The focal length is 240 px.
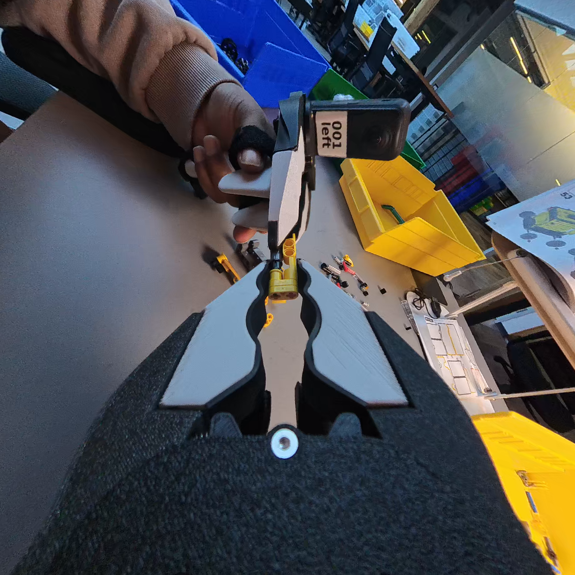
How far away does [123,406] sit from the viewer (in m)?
0.062

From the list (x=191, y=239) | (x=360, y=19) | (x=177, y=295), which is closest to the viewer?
(x=177, y=295)

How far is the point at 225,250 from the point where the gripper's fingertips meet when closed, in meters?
0.121

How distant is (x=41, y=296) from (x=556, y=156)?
512.3cm

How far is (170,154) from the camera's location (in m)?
0.267

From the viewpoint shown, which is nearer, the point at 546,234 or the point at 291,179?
the point at 291,179

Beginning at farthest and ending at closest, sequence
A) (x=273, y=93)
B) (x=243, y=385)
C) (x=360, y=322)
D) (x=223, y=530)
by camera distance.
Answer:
(x=273, y=93)
(x=360, y=322)
(x=243, y=385)
(x=223, y=530)

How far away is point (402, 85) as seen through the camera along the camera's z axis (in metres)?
3.372

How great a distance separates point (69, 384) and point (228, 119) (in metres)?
0.219

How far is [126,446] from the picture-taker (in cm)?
5.4

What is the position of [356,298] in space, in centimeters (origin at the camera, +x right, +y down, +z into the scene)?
(10.0, 1.6, 34.9)

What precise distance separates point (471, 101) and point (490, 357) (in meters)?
4.555

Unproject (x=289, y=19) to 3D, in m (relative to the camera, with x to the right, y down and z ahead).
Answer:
(0.004, -0.571, 0.514)

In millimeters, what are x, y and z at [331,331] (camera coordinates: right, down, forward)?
(16, 16, 86)

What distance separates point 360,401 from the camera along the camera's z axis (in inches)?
2.49

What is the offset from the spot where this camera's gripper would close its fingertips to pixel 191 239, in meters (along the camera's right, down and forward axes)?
(-0.093, -0.032, 0.080)

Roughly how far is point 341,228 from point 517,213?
252 mm

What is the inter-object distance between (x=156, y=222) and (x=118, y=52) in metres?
0.140

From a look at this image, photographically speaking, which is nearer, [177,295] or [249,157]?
[249,157]

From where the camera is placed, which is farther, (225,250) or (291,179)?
(225,250)

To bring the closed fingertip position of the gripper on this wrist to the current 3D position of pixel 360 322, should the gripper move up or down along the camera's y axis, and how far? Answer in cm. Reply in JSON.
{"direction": "down", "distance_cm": 2.7}

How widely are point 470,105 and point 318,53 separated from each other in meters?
5.612

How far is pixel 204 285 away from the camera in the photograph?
21.8cm

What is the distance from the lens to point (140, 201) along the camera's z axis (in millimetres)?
221

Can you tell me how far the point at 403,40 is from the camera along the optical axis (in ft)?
10.061

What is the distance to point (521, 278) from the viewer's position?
0.333m

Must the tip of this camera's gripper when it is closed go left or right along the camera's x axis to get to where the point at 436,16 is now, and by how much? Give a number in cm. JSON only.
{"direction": "right", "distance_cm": 300.7}
